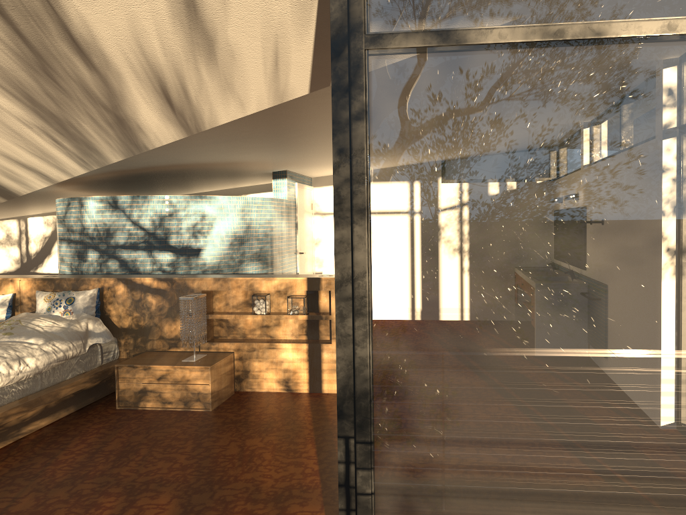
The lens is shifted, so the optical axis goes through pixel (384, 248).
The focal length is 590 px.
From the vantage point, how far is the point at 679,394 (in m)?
1.86

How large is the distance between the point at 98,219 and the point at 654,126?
18.4 feet

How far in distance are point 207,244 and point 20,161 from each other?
1.82 meters

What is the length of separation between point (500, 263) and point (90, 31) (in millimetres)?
2346

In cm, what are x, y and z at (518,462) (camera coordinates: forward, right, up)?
(193, 44, -70)

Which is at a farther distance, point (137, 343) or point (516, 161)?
point (137, 343)

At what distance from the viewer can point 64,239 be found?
631cm

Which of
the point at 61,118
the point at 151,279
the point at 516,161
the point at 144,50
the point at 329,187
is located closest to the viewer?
the point at 516,161

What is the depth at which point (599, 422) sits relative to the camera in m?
1.89

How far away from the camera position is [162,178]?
6.88 meters

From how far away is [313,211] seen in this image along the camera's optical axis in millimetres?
8757

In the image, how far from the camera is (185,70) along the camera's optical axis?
3.35 metres

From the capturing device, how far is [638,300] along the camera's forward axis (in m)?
1.86

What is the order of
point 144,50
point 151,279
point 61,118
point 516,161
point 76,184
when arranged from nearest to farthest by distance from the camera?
point 516,161 → point 144,50 → point 61,118 → point 151,279 → point 76,184

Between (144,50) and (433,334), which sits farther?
(144,50)

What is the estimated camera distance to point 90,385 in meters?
4.74

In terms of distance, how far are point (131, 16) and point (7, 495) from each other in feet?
8.39

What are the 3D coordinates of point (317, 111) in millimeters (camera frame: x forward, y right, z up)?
(4257, -478, 984)

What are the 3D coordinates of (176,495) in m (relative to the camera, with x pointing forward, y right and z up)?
(3.12, -1.10, -1.30)

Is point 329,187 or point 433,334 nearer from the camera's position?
point 433,334

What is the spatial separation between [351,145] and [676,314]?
3.80ft

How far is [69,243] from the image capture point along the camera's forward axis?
6241mm

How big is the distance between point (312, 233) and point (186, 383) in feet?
14.3
